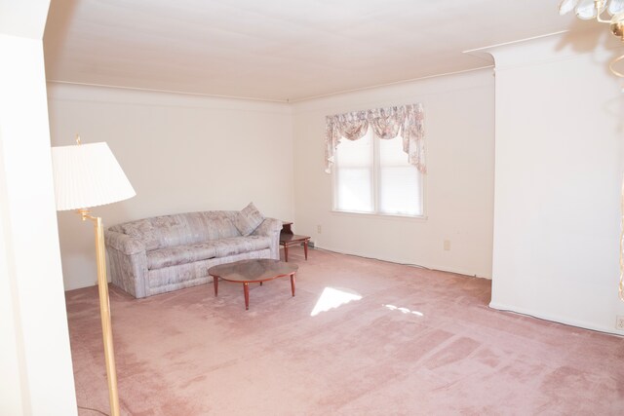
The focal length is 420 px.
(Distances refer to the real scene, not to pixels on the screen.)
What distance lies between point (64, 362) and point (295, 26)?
245 cm

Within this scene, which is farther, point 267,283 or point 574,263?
point 267,283

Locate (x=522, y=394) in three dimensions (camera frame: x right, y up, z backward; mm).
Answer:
(1290, -1143, -2602)

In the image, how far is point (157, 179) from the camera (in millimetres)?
5656

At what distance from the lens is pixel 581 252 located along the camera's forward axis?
3525 millimetres

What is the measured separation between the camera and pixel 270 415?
96.5 inches

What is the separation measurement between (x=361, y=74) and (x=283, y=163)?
106 inches

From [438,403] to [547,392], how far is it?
0.71m

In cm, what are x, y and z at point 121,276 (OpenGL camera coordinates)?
(-220, -79, -490)

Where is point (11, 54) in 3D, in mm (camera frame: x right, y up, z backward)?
(-1069, 548, -1507)

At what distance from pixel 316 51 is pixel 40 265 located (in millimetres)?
2806

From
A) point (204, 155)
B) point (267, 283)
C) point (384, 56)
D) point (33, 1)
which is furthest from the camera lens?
point (204, 155)

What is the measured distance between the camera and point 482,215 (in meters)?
4.95

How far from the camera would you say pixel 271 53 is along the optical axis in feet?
12.0

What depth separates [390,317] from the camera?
389cm

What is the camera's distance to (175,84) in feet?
16.4

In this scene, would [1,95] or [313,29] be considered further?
[313,29]

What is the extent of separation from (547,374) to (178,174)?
483 centimetres

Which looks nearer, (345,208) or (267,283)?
(267,283)

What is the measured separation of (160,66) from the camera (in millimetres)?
4098

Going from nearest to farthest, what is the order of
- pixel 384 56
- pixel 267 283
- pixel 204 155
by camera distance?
pixel 384 56 → pixel 267 283 → pixel 204 155

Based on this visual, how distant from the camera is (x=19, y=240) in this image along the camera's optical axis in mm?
1540

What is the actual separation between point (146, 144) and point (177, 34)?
274 cm
